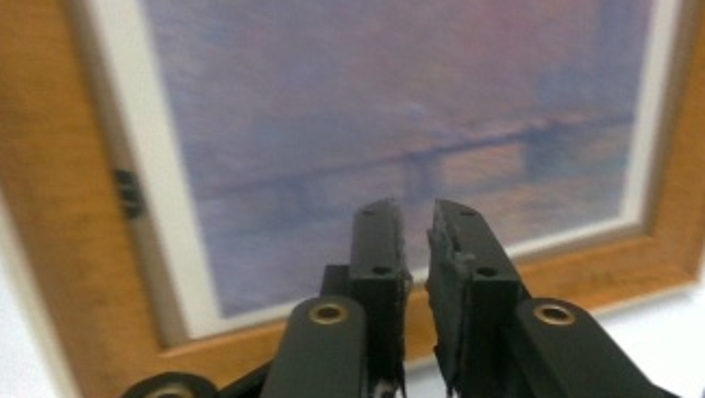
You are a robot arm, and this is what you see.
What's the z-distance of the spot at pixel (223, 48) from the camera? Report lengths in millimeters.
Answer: About 104 millimeters.
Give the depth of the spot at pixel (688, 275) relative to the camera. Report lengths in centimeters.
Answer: About 20.3 centimeters.
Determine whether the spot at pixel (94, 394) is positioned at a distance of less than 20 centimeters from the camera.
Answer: Yes.
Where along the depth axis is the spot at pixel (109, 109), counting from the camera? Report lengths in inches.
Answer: About 4.0 inches.
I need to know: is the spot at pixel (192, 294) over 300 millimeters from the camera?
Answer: No.
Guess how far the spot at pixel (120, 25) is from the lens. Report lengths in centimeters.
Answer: About 9.4 centimeters.
